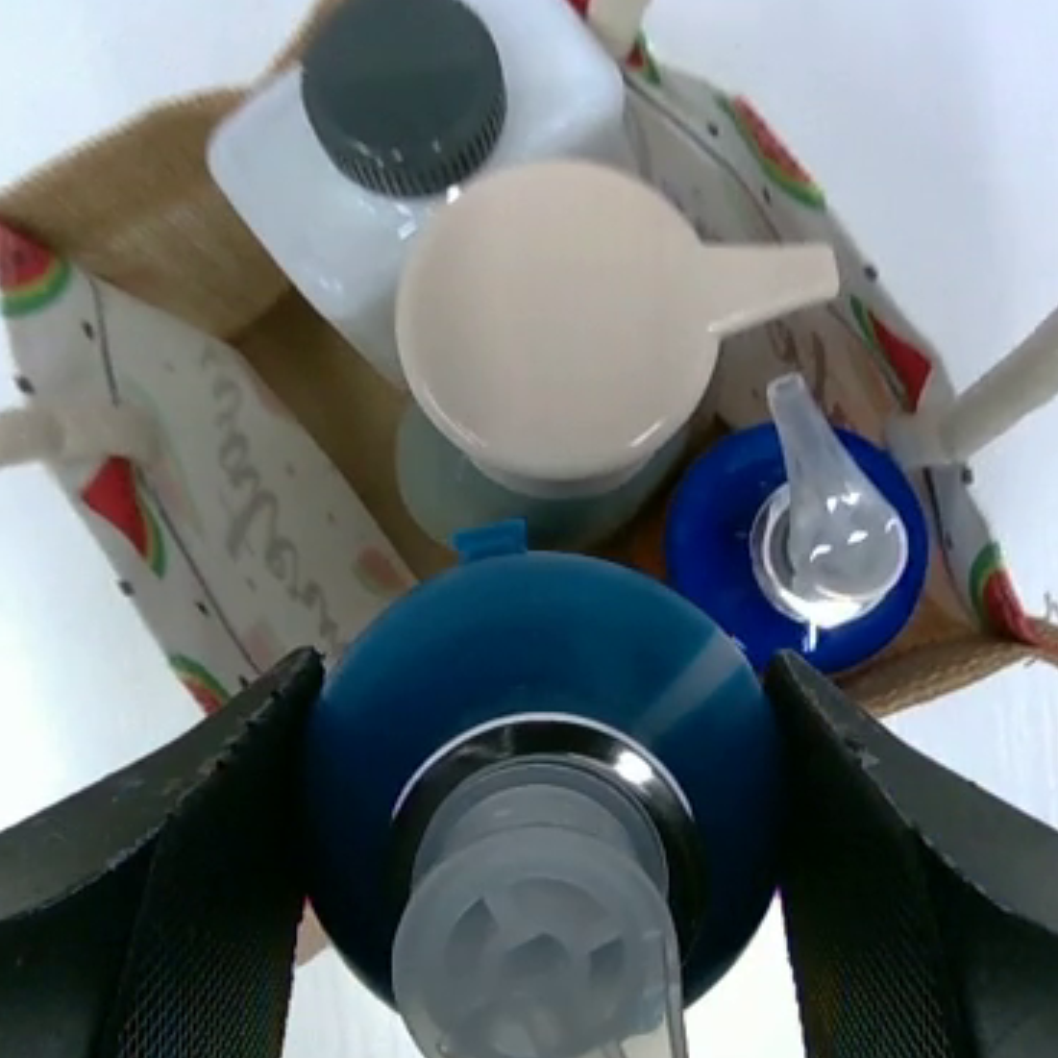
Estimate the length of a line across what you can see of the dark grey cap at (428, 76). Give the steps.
True span ≈ 3.4 cm
Opposite edges: (322, 140), (490, 39)
Apparent span = √((490 − 322)² + (140 − 39)²) = 196 px
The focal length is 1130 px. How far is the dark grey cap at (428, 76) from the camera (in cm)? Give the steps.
Depth = focal length × true span ÷ apparent span = 1130 × 3.4 ÷ 196 = 19.6 cm
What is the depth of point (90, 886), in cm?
7.4
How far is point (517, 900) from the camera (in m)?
0.09
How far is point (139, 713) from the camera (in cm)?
36.4
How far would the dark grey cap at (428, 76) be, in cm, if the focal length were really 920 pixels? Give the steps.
Depth = focal length × true span ÷ apparent span = 920 × 3.4 ÷ 196 = 16.0 cm
